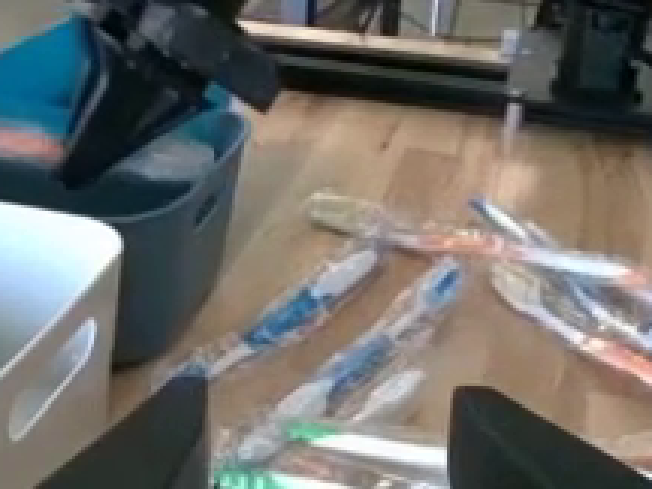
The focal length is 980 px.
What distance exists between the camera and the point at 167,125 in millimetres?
450

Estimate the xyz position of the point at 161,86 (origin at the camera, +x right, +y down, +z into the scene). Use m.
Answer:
(-0.074, -0.071, 0.435)

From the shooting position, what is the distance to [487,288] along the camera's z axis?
51.0cm

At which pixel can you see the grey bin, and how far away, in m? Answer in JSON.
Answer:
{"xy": [179, 206], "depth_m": 0.396}

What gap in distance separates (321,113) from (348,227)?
0.671 feet

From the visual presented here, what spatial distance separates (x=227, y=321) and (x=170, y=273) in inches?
2.41

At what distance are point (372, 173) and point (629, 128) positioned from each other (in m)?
0.213

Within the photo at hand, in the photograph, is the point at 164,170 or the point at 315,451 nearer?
the point at 315,451

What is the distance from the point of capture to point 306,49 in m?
0.838

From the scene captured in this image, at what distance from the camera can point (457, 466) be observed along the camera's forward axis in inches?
4.03

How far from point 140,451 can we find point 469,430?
33 millimetres

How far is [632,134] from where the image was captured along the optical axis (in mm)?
733

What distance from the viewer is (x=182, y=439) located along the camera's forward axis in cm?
8.9

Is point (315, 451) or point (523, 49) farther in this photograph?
point (523, 49)

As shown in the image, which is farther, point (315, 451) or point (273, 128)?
point (273, 128)

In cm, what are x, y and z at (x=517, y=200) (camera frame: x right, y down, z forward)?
(11.8, -2.7, 62.3)

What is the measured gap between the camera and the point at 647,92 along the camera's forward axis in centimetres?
75.2

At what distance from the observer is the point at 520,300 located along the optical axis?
494mm
